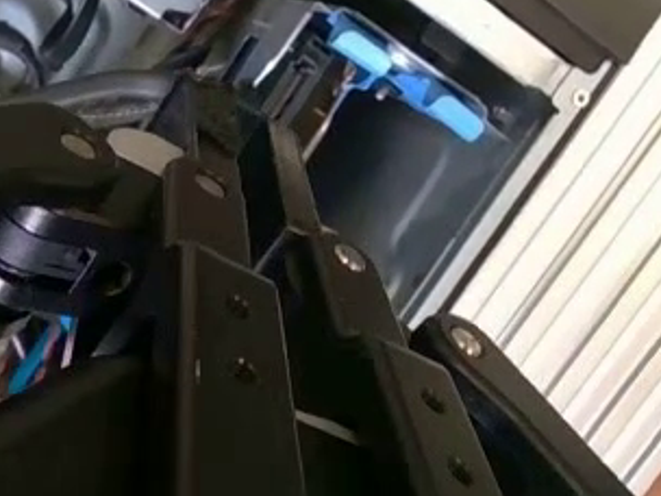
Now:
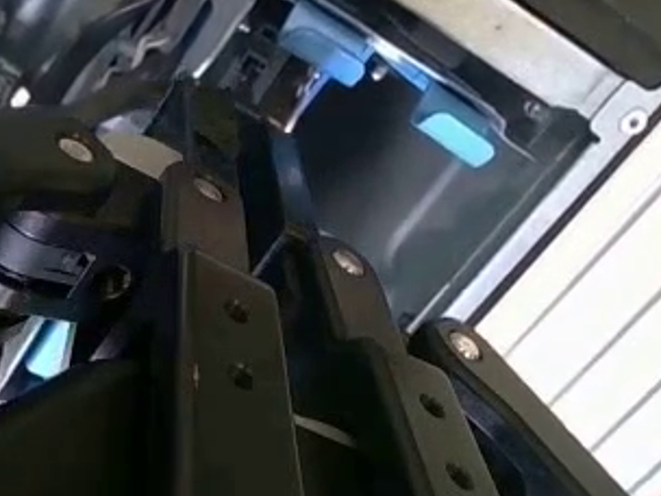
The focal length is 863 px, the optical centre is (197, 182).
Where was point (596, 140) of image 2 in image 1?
[556, 112]
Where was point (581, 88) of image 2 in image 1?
[543, 72]
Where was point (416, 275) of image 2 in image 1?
[422, 248]
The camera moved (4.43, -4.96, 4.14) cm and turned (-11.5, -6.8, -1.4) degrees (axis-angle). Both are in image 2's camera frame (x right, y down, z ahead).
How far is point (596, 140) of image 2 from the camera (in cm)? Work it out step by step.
In image 1: (556, 112)
Lens distortion: small
Without the rotation = (556, 112) rotated by (11.5, 6.8, 1.4) degrees = (704, -67)
Disparity in y = -67 - 140 = -207 px
Pixels from centre = -67 - 182 = -249 px
Depth = (focal length · move down - pixels from centre · move ahead) / disparity = (863 · (-4.96) - (-249) · 4.14) / (-207) = (-4280.48 - (-1030.86)) / (-207) = -3249.62 / (-207) = 15.7 cm
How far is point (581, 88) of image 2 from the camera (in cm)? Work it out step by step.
In image 1: (543, 72)
Lens distortion: small
Without the rotation = (543, 72) rotated by (11.5, 6.8, 1.4) degrees = (695, -113)
Disparity in y = -113 - 88 = -201 px
Pixels from centre = -113 - 182 = -295 px
Depth = (focal length · move down - pixels from centre · move ahead) / disparity = (863 · (-4.96) - (-295) · 4.14) / (-201) = (-4280.48 - (-1221.3)) / (-201) = -3059.18 / (-201) = 15.2 cm
